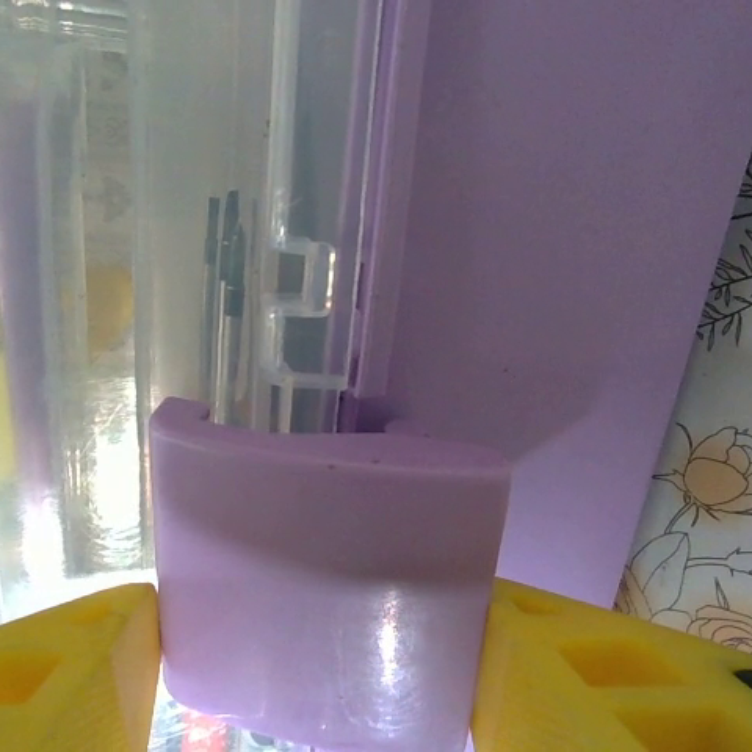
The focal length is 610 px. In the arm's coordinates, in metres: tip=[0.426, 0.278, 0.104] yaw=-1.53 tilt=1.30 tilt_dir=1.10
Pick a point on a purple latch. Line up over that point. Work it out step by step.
Purple latch: at (329, 535)
Going straight down, the gripper lands at: (731, 556)
Offset right in the image ~ 0.022 m (measured parallel to the ground, though from here the point appears left of the landing spot)
Offset up in the image ~ 0.016 m
Image right, in the arm's axes = (cos(yaw), sin(yaw)) = (cos(-1.53), sin(-1.53)) = (0.041, -0.999)
Image up, in the arm's axes = (-sin(yaw), cos(yaw)) = (0.999, 0.041)
Move = offset right * image right + offset up * image up = 0.022 * (0.041, -0.999) + 0.016 * (0.999, 0.041) = (0.017, -0.021) m
Goal = tip + move = (0.426, 0.278) + (0.017, -0.021) = (0.443, 0.257) m
Length of the move = sqrt(0.017**2 + (-0.021)**2) = 0.027 m
Lined up before moving (within 0.02 m)? 0.027 >= 0.02, so no
